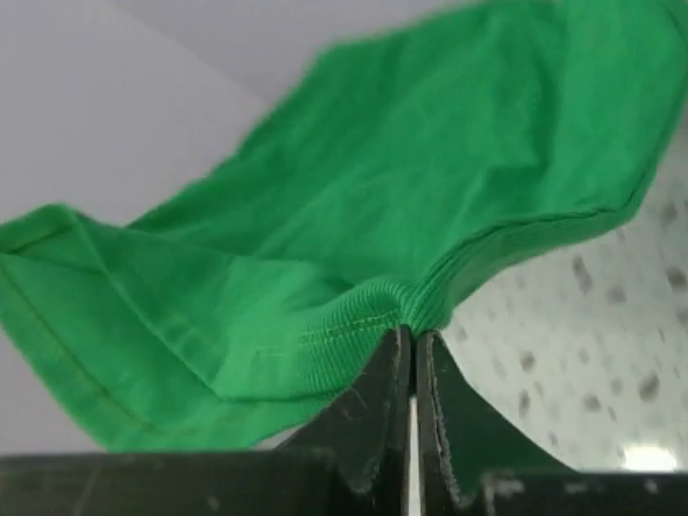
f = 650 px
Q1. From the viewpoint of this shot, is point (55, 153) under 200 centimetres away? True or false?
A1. True

